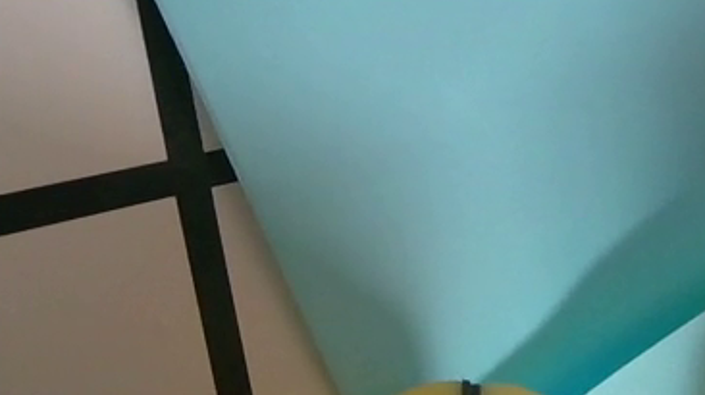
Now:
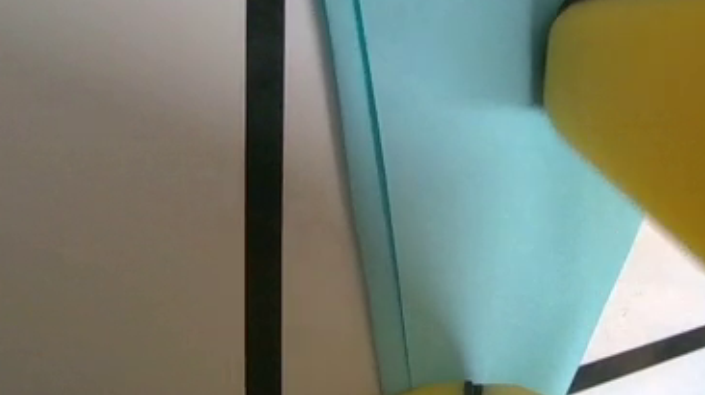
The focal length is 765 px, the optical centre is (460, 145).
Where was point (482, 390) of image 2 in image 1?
on the gripper
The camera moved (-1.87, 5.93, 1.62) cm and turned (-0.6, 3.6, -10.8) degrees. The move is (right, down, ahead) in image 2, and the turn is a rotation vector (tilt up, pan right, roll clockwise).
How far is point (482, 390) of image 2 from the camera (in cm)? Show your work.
Same point in image 1: it moves with the camera, so can't triangulate
Depth ≈ 8.8 cm
